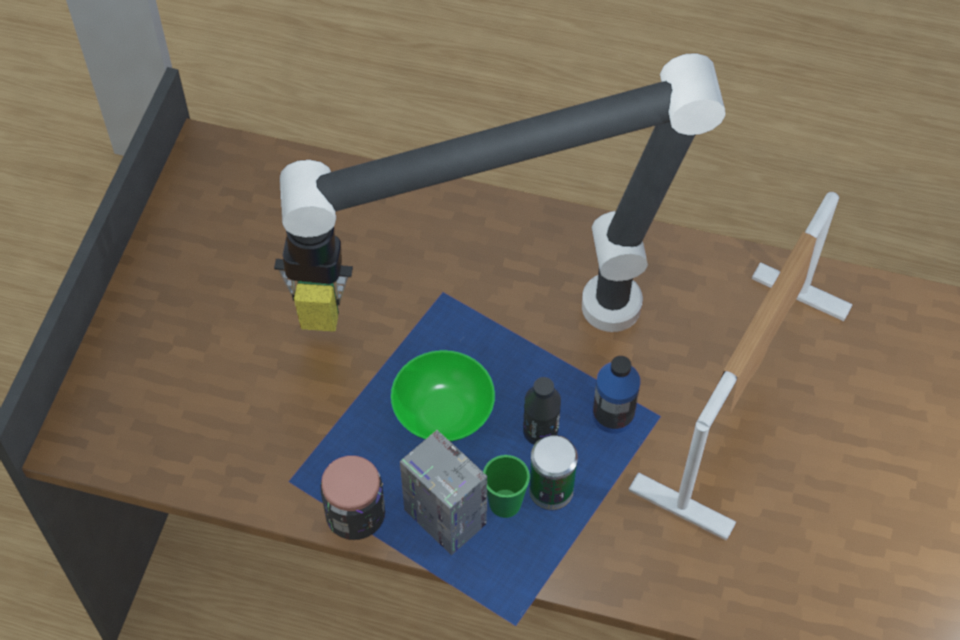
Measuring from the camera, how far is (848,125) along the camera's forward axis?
3655 mm

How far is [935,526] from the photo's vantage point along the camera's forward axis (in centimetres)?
232.1

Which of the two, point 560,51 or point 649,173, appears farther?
point 560,51

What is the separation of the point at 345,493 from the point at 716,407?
534mm

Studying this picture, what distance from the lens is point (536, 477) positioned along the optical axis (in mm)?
2260

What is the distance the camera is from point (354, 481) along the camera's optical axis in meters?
2.234

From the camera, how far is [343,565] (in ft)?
10.087

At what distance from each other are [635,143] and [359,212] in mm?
1174

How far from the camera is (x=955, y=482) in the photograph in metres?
2.359

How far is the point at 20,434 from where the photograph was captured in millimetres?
2334

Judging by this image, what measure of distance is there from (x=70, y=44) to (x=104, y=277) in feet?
4.744

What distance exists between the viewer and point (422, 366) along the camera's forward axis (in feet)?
7.955

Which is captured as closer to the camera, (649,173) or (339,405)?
(649,173)

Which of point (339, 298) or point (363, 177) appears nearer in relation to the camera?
point (363, 177)

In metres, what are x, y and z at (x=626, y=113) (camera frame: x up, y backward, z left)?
(0.272, -2.074, -0.193)

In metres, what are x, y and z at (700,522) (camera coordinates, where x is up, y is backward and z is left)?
(-0.297, -2.310, -0.323)

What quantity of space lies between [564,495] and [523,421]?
0.142 meters
